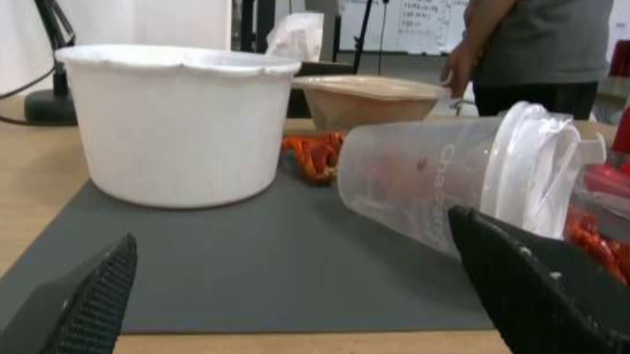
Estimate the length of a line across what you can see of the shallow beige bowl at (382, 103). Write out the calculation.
Real size ≈ 16.6 cm
Edge pixels: (307, 103), (436, 103)
Size in pixels = 436 − 307 = 129 px
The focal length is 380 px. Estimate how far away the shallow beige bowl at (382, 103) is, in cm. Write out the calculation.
Depth = focal length × real size ÷ size in pixels = 380 × 16.6 ÷ 129 = 48.9 cm
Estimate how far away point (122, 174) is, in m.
0.31
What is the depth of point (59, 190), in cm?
34.4
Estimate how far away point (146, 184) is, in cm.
30.8
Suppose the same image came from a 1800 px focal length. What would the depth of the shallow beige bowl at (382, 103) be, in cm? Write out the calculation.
Depth = focal length × real size ÷ size in pixels = 1800 × 16.6 ÷ 129 = 231.6 cm
